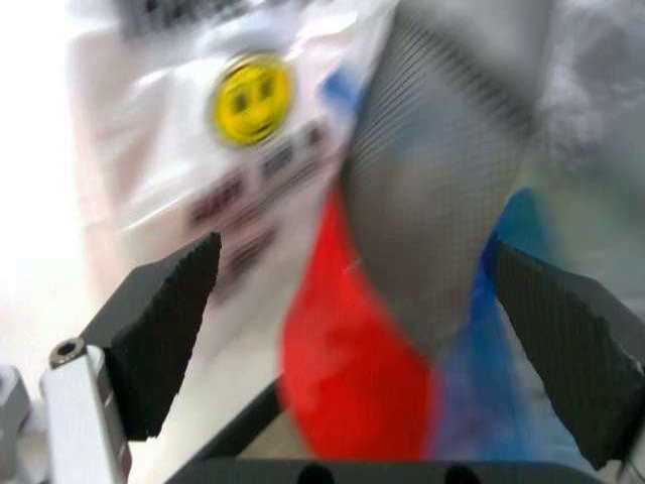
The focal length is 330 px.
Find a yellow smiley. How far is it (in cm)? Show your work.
Pixel: (252, 100)
Opposite edges: (220, 82), (286, 115)
Apparent size = sqrt((286 - 220)^2 + (115 - 82)^2) = 74 px
Real size: about 8.1 cm
Depth = focal length * real size / apparent size = 330 * 8.1 / 74 = 36.1 cm
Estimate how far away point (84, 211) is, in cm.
24.1
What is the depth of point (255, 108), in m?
0.349
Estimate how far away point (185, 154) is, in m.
0.300
